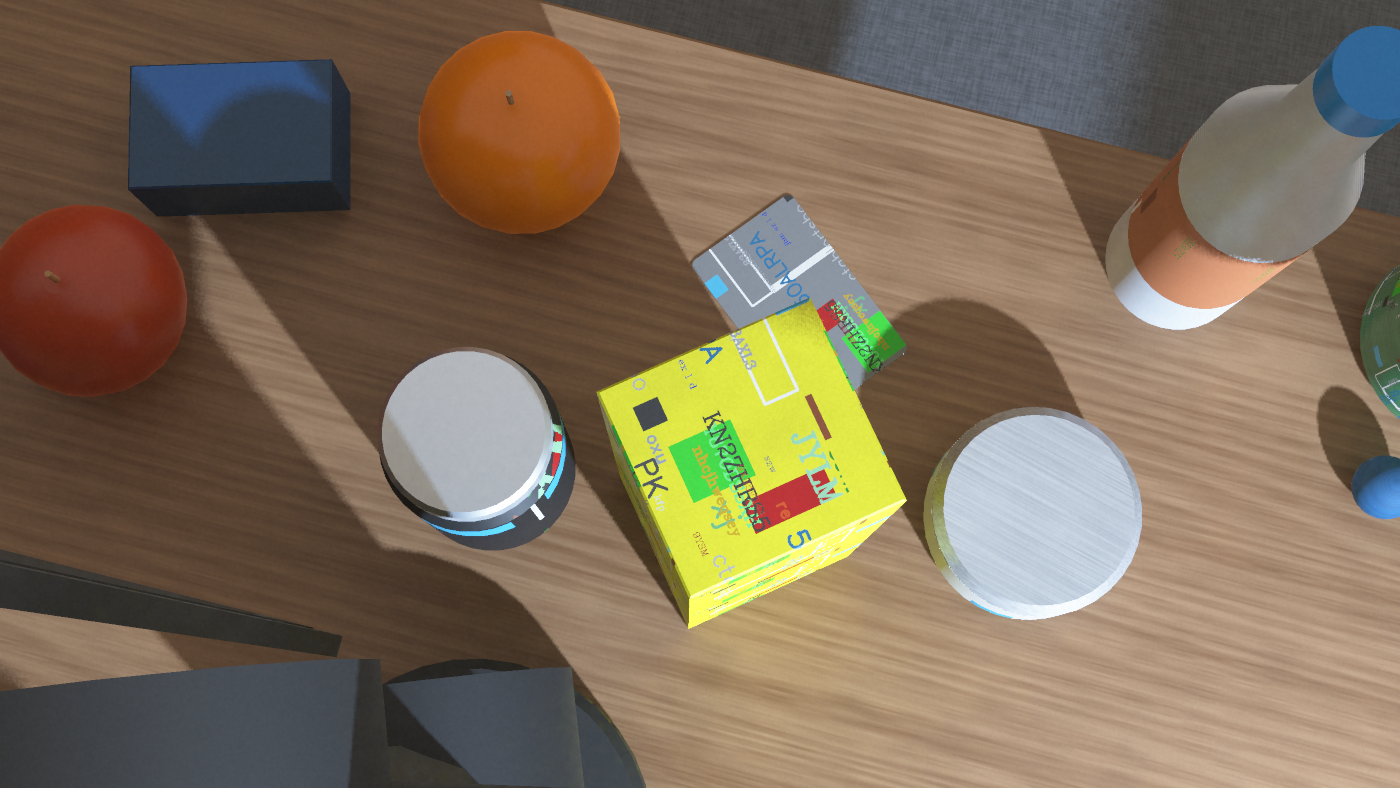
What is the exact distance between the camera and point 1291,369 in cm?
75.7

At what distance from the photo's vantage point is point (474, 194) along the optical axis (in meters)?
0.707

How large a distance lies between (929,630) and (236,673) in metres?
0.451

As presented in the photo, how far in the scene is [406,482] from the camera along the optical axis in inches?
25.04

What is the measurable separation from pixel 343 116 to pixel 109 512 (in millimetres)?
194

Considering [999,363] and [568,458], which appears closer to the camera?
[568,458]

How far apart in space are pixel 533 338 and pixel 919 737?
23.3 centimetres

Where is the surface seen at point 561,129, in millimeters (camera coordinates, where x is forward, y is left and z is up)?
(698, 55, 104)

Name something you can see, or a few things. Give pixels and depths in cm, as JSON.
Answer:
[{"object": "box", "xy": [749, 461], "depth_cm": 54.2}, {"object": "ball", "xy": [1378, 487], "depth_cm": 72.3}]

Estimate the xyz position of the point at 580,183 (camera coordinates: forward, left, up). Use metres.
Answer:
(0.711, 0.048, 0.085)

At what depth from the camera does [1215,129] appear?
2.041 feet

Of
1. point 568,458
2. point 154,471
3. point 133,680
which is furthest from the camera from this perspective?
point 154,471

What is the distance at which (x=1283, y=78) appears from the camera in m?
1.413

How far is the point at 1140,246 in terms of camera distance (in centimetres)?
70.9

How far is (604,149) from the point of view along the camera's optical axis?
2.342 feet

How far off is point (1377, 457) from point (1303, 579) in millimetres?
59

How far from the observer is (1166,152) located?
55.19 inches

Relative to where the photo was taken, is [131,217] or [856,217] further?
[856,217]
